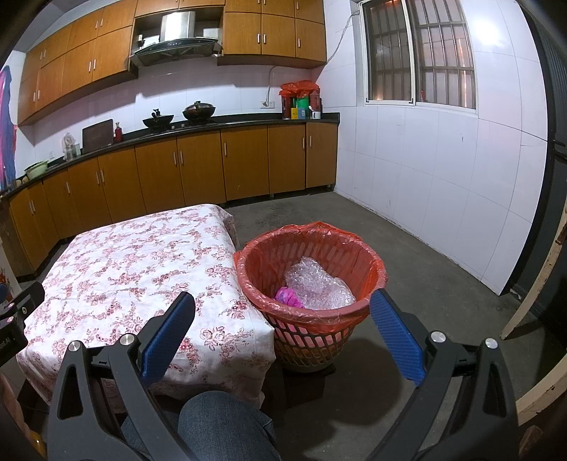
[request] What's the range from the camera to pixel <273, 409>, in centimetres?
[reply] Around 50.4 cm
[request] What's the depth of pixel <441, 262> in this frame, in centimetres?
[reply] Around 114.3 cm
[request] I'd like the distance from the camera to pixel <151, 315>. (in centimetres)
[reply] Around 28.3 cm
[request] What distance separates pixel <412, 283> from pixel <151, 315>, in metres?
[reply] Around 1.177 m
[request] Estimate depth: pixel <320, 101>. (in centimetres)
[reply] Around 216.1 cm
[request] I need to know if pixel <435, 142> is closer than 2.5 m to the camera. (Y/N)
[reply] Y
